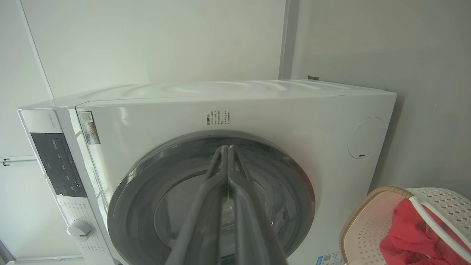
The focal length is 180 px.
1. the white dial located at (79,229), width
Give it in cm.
Approximately 5.9 cm.
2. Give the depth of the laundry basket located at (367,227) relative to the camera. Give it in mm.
433 mm.
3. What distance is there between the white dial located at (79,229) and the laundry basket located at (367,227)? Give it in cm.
roughly 73.7 cm
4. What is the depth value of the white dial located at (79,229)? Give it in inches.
The depth is 17.9 in.
